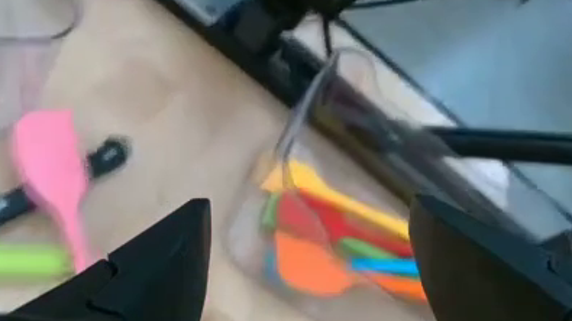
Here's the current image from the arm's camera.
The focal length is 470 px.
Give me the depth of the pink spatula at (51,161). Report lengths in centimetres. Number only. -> 28.2
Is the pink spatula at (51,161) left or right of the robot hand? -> left
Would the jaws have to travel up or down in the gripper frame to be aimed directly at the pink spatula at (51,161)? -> down
